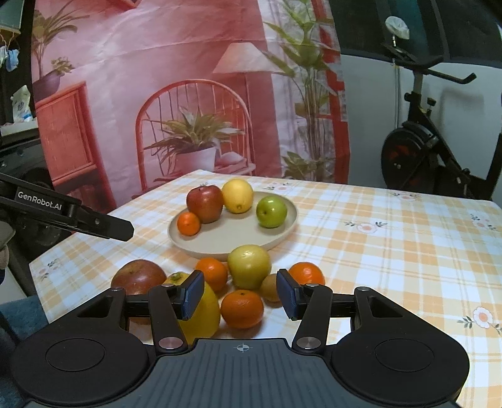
[request] Tell me the width of the red apple at x=204, y=200 in the real world.
(A) 58mm
(B) 122mm
[reply] A
[request] Straight-line distance, the plate at x=220, y=237 to the potted plant at x=194, y=139?
(A) 284mm
(B) 521mm
(C) 84mm
(D) 155mm
[reply] B
